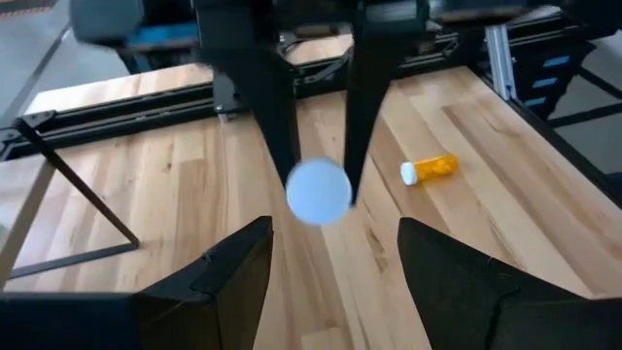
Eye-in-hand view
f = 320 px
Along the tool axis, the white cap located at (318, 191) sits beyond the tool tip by 0.5 in.
